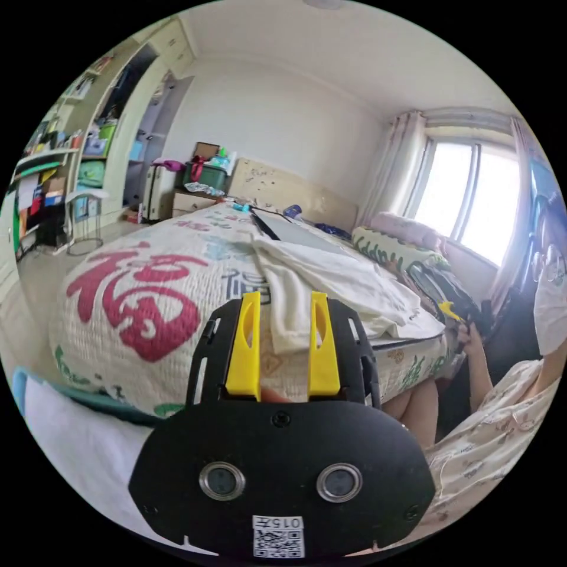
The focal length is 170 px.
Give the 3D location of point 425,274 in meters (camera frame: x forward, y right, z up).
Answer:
(1.269, 1.351, 0.140)

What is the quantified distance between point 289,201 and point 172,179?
2960 millimetres

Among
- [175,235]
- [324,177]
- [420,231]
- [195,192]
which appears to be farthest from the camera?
[324,177]

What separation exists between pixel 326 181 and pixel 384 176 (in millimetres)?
1615

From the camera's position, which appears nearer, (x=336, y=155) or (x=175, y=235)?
(x=175, y=235)

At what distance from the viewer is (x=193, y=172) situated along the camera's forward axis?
2.702m

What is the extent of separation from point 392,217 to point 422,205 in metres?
1.529

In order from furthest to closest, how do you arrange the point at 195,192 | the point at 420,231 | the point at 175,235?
1. the point at 195,192
2. the point at 420,231
3. the point at 175,235

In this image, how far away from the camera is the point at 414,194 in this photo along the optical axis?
297.8cm

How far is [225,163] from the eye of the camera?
9.787ft

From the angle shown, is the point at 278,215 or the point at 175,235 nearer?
the point at 175,235

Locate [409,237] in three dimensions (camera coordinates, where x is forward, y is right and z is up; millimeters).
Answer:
(2093, 1926, 807)

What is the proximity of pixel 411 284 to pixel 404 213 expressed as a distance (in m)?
3.126

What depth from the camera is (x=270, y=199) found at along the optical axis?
386.0 centimetres

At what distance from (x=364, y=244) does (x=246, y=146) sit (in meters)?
3.658

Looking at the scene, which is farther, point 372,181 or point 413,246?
point 372,181

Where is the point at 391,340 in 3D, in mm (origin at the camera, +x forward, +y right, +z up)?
(430, 321, -158)

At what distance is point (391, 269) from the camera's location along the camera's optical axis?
87.59 inches

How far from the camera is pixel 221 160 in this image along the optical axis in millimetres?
2887

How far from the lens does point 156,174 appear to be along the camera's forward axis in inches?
91.81

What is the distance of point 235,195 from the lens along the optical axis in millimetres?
3573

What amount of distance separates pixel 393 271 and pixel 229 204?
3.002 m

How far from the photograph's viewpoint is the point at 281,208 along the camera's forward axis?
4.016 meters
